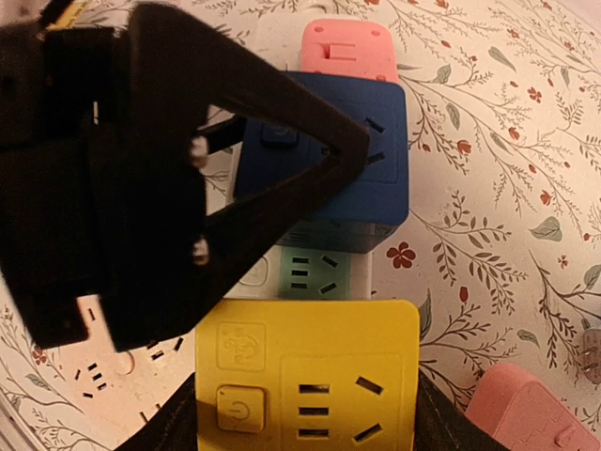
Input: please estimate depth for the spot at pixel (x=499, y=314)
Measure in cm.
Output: 17.4 cm.
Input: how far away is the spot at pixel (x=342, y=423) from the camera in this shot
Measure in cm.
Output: 7.2 cm.
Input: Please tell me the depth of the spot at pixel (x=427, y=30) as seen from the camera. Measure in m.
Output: 0.233 m.
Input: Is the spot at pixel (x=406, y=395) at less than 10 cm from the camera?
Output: Yes.
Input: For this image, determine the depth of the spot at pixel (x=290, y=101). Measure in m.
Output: 0.068 m.
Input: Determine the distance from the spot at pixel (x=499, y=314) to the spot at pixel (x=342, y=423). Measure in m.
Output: 0.156 m.
